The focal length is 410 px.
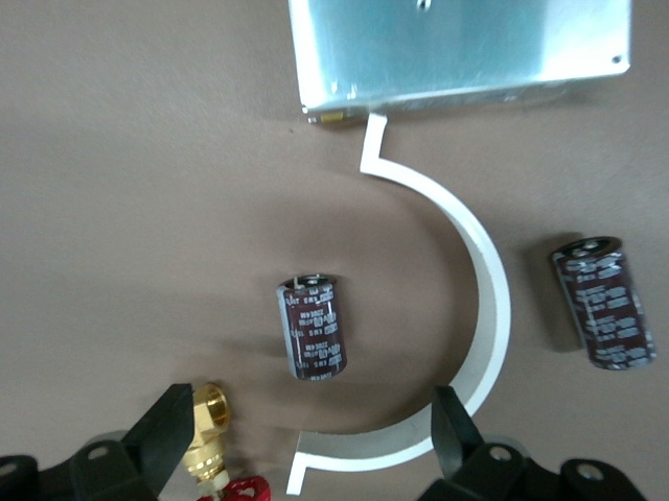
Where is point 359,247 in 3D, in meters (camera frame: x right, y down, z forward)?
(0.011, -0.004, 0.212)

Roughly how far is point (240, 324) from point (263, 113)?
0.363 ft

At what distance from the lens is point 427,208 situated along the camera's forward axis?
207mm

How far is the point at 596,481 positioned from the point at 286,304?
0.444ft

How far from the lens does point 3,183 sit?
205mm

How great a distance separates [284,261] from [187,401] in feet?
0.29

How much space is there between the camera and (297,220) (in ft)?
0.69

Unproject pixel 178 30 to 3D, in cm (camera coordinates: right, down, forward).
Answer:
(-7.6, -10.7, 19.0)

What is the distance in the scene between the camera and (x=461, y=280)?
0.21 meters

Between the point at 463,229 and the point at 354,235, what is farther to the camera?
the point at 354,235

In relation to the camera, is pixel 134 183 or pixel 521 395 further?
pixel 521 395

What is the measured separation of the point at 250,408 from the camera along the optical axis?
23.0 centimetres

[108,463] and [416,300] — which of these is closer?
[108,463]

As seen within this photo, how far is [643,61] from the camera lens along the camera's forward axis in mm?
193

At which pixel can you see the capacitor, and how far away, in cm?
(313, 326), 19.3 cm

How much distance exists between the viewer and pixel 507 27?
15.7cm

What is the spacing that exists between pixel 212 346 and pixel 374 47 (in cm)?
16.9

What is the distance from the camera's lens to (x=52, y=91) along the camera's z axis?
196mm
